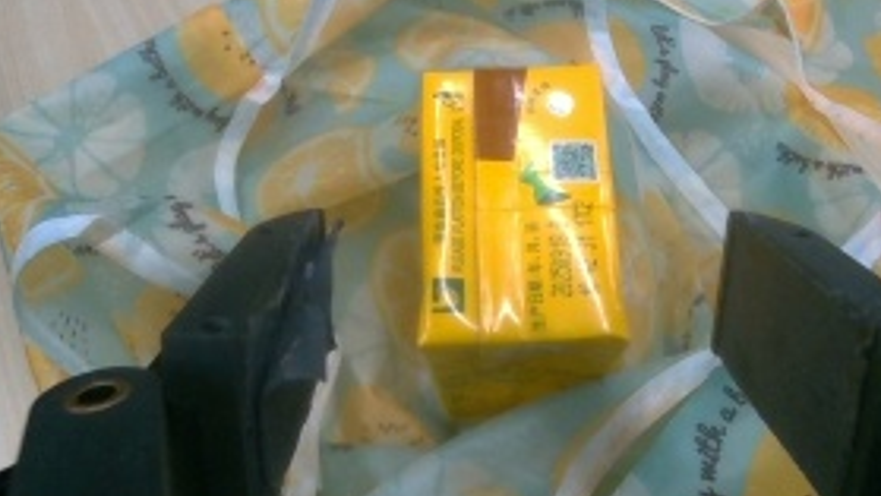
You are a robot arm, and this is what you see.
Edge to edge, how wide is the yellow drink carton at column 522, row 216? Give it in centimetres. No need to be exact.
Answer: roughly 4 centimetres
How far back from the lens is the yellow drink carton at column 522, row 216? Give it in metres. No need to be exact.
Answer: roughly 0.14 metres
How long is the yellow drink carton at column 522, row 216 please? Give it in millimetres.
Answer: roughly 72 millimetres
